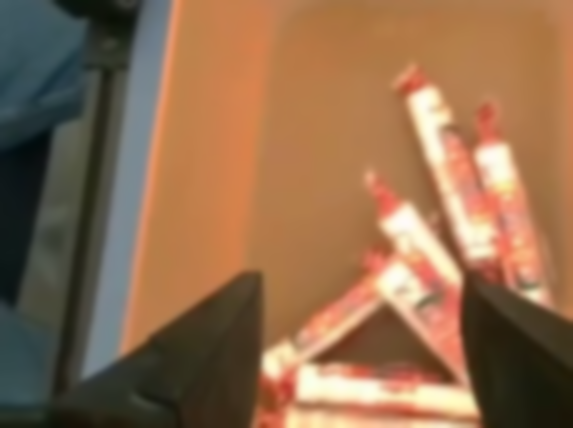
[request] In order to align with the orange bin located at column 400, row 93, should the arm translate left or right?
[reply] Right.
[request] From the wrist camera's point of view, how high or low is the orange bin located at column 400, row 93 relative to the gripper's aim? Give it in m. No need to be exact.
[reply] 0.02 meters up.
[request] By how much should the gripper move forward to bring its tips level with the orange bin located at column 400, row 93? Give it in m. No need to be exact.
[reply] 0.11 meters.
